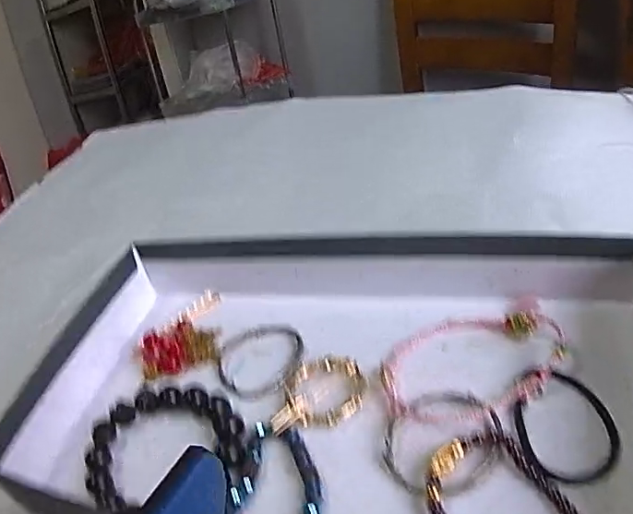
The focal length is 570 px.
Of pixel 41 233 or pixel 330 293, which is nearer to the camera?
pixel 330 293

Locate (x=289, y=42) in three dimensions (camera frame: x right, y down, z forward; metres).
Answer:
(-0.085, -0.526, 1.339)

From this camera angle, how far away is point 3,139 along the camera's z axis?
216.8 cm

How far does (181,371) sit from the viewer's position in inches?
11.57

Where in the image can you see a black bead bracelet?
(157, 438)

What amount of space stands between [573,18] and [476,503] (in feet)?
3.40

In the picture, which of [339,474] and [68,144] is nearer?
[339,474]

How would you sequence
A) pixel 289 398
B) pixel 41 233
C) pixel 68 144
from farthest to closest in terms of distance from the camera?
pixel 68 144
pixel 41 233
pixel 289 398

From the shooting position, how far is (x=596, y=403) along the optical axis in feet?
0.69

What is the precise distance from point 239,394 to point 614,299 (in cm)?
19.3

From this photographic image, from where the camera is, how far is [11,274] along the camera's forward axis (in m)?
0.46

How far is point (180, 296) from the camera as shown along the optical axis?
13.92 inches

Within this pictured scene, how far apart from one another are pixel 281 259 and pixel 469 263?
10.2 centimetres

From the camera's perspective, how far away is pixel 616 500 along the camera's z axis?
17.5 centimetres

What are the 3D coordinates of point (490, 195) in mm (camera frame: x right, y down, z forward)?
(117, -43, 372)

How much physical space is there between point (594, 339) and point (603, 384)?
0.03m

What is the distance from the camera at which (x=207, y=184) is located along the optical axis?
49.4 centimetres

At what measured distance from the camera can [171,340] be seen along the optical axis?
29.3cm
